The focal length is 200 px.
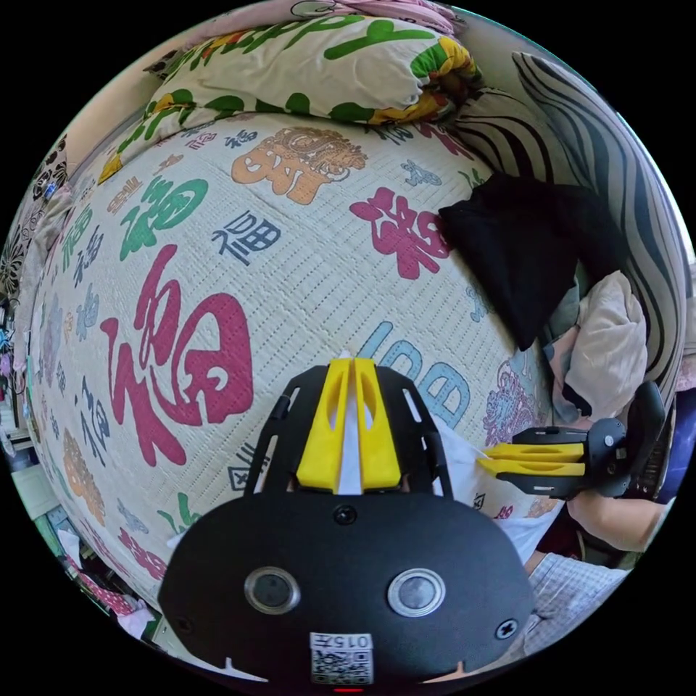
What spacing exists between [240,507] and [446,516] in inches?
2.34

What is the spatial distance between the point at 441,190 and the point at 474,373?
0.850ft

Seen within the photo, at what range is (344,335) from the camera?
0.581 feet

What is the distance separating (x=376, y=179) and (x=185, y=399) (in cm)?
32.7

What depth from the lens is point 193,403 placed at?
0.482 ft

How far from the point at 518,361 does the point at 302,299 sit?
10.76 inches

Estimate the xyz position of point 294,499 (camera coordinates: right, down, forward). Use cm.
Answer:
(-1.6, 4.1, 4.9)

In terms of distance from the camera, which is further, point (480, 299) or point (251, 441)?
point (480, 299)

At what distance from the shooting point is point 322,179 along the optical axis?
0.619ft

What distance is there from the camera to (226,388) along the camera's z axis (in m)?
0.154

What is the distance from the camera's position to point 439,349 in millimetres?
192

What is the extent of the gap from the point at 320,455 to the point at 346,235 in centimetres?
19.8

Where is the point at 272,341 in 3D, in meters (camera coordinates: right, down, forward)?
(-0.066, -0.012, 0.165)

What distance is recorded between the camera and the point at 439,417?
0.186 meters

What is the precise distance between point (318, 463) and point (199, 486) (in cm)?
18.0

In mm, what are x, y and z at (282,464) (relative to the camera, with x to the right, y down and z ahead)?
(-25, 38, 64)

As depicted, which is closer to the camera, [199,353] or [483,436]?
[199,353]

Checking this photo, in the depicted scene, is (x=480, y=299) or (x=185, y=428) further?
(x=480, y=299)

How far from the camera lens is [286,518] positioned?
0.044 metres

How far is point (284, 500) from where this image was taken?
1.90 inches

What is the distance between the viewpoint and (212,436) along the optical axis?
14.8cm
